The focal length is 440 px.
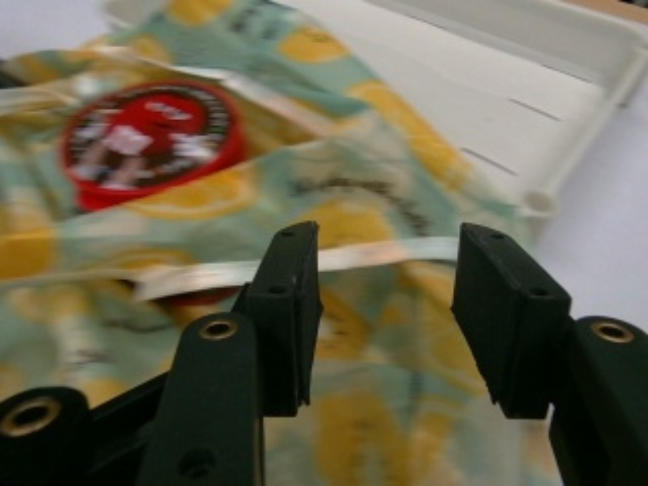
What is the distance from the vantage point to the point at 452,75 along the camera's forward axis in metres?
0.298

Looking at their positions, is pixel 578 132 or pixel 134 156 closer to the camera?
pixel 134 156

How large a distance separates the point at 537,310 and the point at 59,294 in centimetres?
14.8

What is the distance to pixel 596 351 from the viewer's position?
0.062m

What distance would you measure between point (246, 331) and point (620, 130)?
0.943ft

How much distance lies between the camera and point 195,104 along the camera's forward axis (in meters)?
0.164

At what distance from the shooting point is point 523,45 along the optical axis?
0.315 metres

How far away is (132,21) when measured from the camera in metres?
0.319

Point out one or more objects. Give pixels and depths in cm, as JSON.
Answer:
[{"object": "red lid", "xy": [150, 136], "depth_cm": 15.4}]

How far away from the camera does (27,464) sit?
5.1 centimetres

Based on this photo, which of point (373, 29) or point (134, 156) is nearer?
point (134, 156)

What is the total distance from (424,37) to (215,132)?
0.240 metres

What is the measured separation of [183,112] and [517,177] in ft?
0.579

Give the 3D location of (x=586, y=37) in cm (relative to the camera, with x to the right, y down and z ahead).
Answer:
(17.7, -13.9, 28.4)

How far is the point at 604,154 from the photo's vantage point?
249 mm

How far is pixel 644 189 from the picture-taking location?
231mm

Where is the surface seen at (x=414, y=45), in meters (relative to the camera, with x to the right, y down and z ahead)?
(0.068, -0.147, 0.324)

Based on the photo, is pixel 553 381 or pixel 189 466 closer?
pixel 189 466
